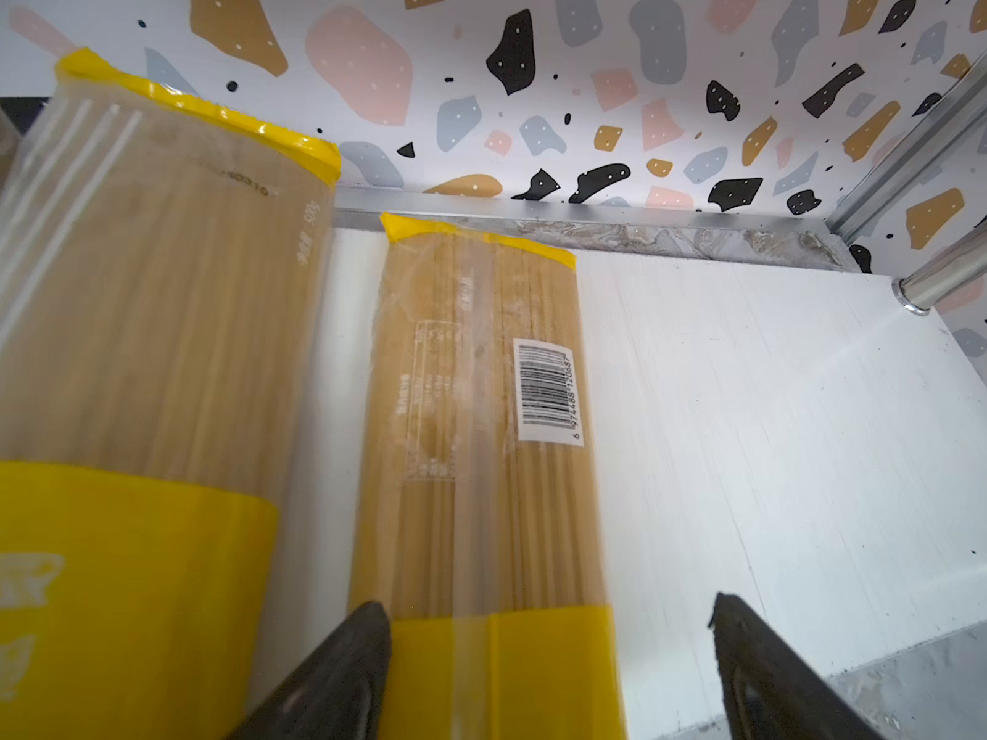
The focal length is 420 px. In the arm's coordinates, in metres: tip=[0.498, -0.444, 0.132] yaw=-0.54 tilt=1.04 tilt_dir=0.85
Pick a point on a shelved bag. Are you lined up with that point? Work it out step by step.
Shelved bag: at (482, 417)
Where the gripper would land, going straight down: (524, 636)
Error right in the picture ≈ -0.017 m
Error up in the picture ≈ 0.060 m
Picture right, in the arm's axes = (cos(yaw), sin(yaw)) = (cos(-0.54), sin(-0.54)) = (0.858, -0.514)
Picture up, in the arm's axes = (-sin(yaw), cos(yaw)) = (0.514, 0.858)
Move = error right · picture right + error up · picture up = -0.017 · (0.858, -0.514) + 0.060 · (0.514, 0.858) = (0.016, 0.060) m
Goal = tip + move = (0.498, -0.444) + (0.016, 0.060) = (0.514, -0.384) m
Distance to move = √(0.016² + 0.060²) = 0.062 m
Lined up (within 0.02 m)? 0.062 ≥ 0.02, so no
